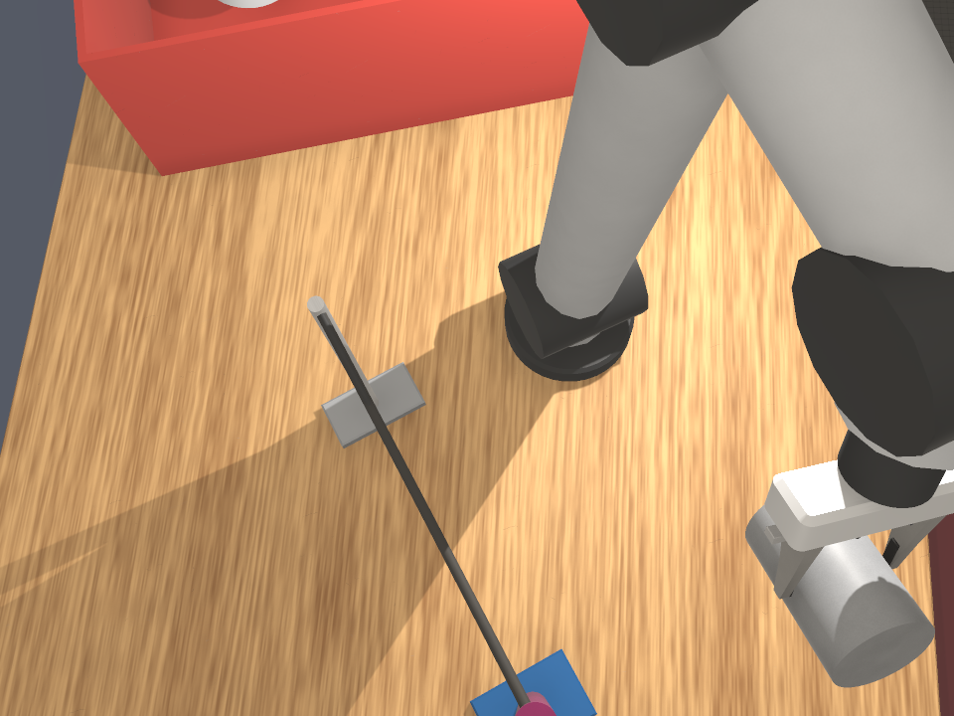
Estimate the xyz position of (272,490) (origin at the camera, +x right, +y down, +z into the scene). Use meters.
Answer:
(-0.211, 0.137, 1.002)

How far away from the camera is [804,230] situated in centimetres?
106.2

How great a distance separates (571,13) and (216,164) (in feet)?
1.442

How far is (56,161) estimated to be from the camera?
1.638 m

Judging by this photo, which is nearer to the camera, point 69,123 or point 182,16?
point 182,16

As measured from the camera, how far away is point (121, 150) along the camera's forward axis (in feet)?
3.725

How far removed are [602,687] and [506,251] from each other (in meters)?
0.465

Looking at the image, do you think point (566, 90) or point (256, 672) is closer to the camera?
point (256, 672)

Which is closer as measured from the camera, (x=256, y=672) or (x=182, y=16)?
(x=256, y=672)

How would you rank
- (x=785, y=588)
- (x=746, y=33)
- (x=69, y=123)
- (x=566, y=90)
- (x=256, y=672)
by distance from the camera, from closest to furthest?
(x=746, y=33) < (x=785, y=588) < (x=256, y=672) < (x=566, y=90) < (x=69, y=123)

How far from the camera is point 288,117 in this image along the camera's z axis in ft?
3.481

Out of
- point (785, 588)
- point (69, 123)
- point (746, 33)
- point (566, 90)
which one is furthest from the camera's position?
point (69, 123)

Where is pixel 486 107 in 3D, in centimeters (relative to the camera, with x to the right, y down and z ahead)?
(1.1, -28.8, 111.7)

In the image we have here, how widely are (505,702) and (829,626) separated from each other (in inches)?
17.07

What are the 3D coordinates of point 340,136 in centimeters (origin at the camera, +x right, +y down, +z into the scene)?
(-15.7, -25.5, 111.6)

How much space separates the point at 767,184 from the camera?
1.081 meters

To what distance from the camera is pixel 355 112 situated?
42.38 inches

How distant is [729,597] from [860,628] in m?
0.415

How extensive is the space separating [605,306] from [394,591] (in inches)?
13.80

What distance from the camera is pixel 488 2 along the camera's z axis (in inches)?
37.16

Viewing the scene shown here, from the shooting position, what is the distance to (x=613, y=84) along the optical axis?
0.475 meters

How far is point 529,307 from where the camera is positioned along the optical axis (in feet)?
2.931

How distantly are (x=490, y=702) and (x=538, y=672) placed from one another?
0.173ft
